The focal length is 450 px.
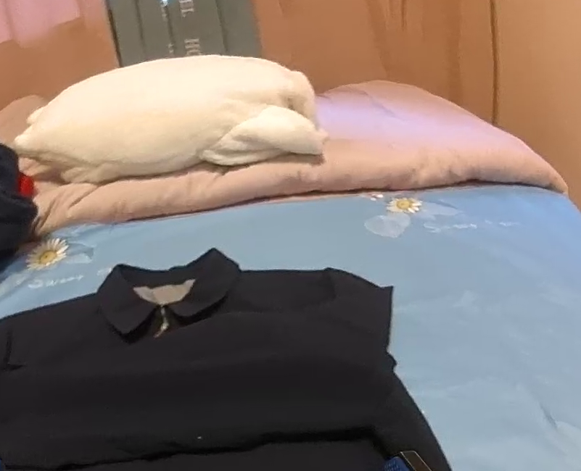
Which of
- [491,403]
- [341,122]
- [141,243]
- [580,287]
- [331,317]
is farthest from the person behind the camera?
[341,122]

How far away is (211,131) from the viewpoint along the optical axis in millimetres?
717

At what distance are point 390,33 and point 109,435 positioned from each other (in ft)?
4.712

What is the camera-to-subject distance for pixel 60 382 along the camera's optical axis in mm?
343

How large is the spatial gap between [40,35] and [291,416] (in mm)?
1415

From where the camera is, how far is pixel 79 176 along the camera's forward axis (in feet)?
2.430

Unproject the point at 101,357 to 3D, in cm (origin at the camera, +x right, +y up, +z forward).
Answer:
(-17.7, -11.3, 38.3)

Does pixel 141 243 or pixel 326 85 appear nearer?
pixel 141 243

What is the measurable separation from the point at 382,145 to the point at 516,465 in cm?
62.9

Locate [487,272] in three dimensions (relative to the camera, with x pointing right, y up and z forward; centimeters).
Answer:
(25.8, -3.6, 54.6)

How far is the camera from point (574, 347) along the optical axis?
40.8cm

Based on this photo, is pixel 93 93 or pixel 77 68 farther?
pixel 77 68

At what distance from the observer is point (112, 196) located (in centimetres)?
72.3

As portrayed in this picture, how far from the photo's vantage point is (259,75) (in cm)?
75.0

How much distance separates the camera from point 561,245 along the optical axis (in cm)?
59.7

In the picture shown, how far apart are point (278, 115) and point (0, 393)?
582 millimetres

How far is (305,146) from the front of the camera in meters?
0.744

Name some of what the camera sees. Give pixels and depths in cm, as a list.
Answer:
- dark navy collared jacket [171, 380]: 34.7 cm
- white pillow [178, 119]: 70.3 cm
- blue flowered bedsheet [525, 351]: 41.1 cm
- pink quilt [402, 147]: 81.1 cm
